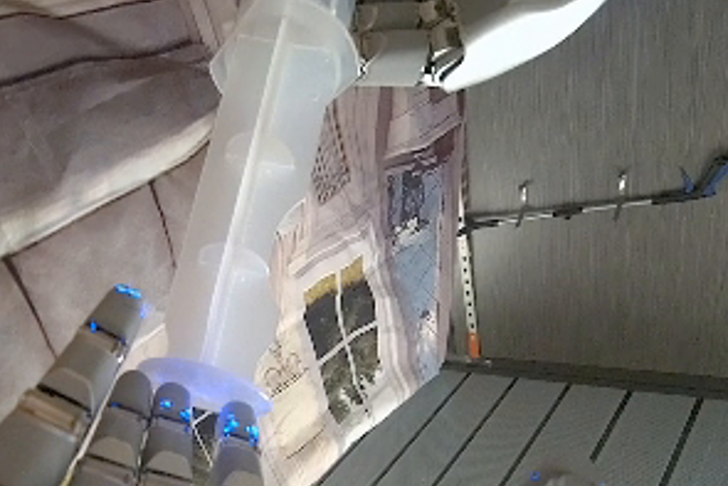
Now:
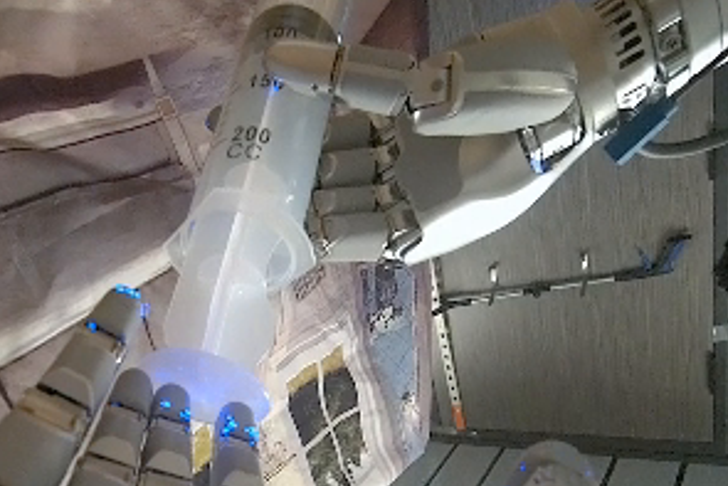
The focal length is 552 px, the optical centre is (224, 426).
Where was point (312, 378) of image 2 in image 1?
[330, 290]
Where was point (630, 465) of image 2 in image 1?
[644, 398]
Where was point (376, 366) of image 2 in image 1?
[396, 281]
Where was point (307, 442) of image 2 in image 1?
[321, 356]
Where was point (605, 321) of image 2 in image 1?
[637, 248]
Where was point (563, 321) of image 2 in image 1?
[592, 246]
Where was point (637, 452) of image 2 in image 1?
[653, 386]
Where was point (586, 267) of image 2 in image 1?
[623, 188]
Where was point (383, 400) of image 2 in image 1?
[401, 318]
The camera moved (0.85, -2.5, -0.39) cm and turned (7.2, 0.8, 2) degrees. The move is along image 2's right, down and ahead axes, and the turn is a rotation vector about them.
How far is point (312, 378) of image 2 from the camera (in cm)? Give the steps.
Match in image 1: (330, 290)
Lens distortion: small, but non-square pixels can throw off triangulation
Depth by eye ≈ 96.1 cm
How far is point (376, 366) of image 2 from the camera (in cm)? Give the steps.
Match in image 1: (396, 281)
Lens distortion: small, but non-square pixels can throw off triangulation
Depth by eye ≈ 109.0 cm
